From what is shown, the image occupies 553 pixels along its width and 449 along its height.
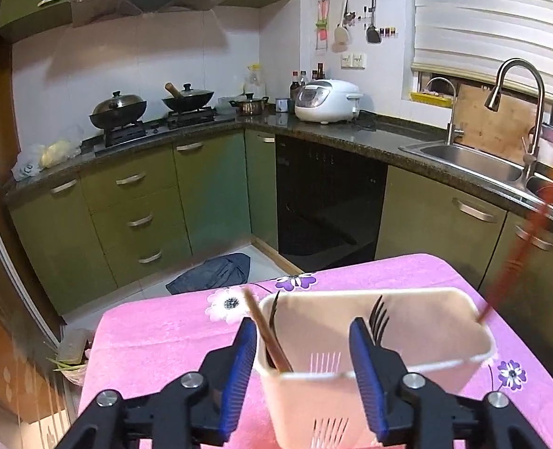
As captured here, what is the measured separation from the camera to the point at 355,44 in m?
1.371

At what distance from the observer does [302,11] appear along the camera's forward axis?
1.473m

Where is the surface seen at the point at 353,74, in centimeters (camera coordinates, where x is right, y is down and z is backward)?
(41.6, -87.3, -146.8)

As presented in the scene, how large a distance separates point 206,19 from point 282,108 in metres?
0.873

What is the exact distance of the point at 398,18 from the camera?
1108 mm

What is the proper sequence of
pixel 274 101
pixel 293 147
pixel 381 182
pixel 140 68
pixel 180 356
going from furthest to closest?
pixel 274 101, pixel 140 68, pixel 293 147, pixel 381 182, pixel 180 356

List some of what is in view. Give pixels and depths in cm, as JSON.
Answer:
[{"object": "pink tablecloth", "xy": [155, 337], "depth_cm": 33.7}, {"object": "white utensil holder", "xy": [329, 405], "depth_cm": 14.2}]

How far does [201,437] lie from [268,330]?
4.03 inches

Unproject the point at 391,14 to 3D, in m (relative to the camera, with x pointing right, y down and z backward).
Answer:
(0.556, -1.124, -1.128)

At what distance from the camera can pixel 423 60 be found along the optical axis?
116.7 centimetres

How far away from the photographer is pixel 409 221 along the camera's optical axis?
0.847 m

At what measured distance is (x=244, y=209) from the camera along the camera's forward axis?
171.6cm

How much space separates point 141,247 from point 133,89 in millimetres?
993

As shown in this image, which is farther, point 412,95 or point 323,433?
point 412,95

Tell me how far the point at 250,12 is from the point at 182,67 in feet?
2.226

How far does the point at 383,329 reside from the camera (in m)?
0.178

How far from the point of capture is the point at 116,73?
4.614ft
